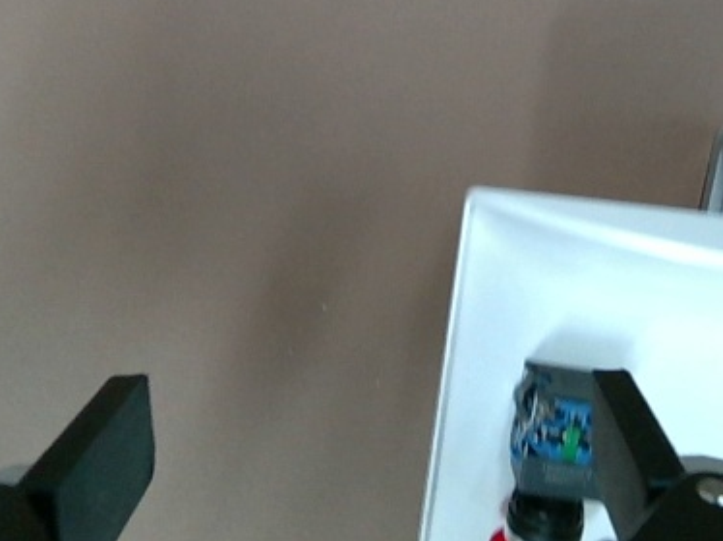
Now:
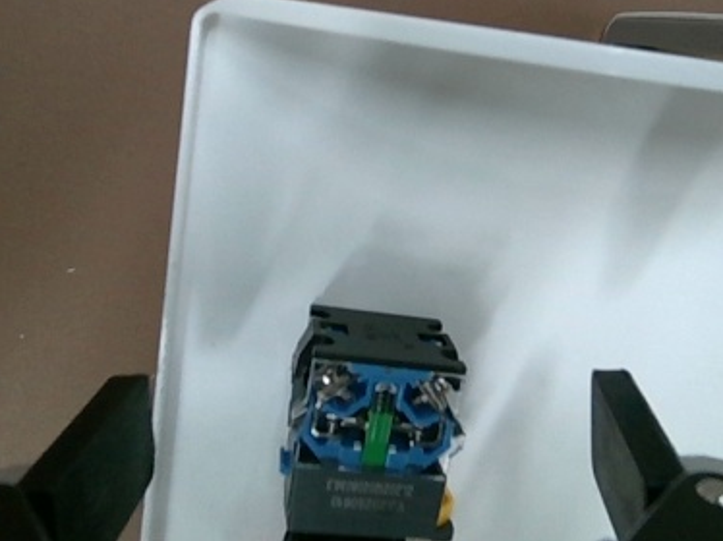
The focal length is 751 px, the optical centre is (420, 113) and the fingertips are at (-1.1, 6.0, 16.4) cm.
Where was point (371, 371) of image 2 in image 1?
[567, 404]
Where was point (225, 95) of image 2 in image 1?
[482, 245]
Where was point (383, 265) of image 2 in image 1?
[569, 338]
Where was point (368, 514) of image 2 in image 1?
[565, 486]
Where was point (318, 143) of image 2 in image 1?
[534, 271]
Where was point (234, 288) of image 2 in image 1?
[483, 351]
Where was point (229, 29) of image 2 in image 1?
[485, 209]
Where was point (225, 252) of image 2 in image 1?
[479, 332]
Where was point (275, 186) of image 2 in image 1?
[510, 295]
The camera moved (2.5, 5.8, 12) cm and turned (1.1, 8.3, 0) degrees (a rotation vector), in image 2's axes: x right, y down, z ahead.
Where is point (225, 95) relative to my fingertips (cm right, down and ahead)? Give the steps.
Match in image 1: (482, 245)
Lens distortion: small
Without the rotation = (482, 245) rotated by (-1.1, -8.3, 0) degrees = (373, 260)
Shift in y = 260 - 95 = 165 px
Pixels from centre = 260 - 113 = 147 px
Depth = (focal length * move down - pixels from centre * move ahead) / shift = (751 * 5.8 - 147 * 12) / 165 = (4355.8 - 1764) / 165 = 2591.8 / 165 = 15.7 cm
Right of the camera = (x - centre x) * depth / focal length = (225 - 420) * 15.7 / 751 = -4.1 cm
Down from the camera = (y - centre y) * depth / focal length = (95 - 113) * 15.7 / 751 = -0.4 cm
Offset = (right, down, depth) - fingertips = (-4.1, -0.4, 15.7) - (-1.1, 6.0, 16.4) = (-3.0, -6.4, -0.7) cm
Would closing now pinch that exact spot? no
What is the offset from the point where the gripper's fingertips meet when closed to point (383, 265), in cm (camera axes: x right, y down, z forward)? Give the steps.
Match in image 1: (569, 338)
Lens distortion: small
Without the rotation = (569, 338) rotated by (-1.1, -8.3, 0) degrees = (459, 350)
Shift in y = 350 - 265 = 85 px
Pixels from centre = 350 - 113 = 237 px
Depth = (focal length * move down - pixels from centre * move ahead) / shift = (751 * 5.8 - 237 * 12) / 85 = (4355.8 - 2844) / 85 = 1511.8 / 85 = 17.8 cm
Right of the camera = (x - centre x) * depth / focal length = (383 - 420) * 17.8 / 751 = -0.9 cm
Down from the camera = (y - centre y) * depth / focal length = (265 - 113) * 17.8 / 751 = 3.6 cm
Offset = (right, down, depth) - fingertips = (-0.9, 3.6, 17.8) - (-1.1, 6.0, 16.4) = (0.2, -2.4, 1.4) cm
Would closing now pinch that exact spot? no
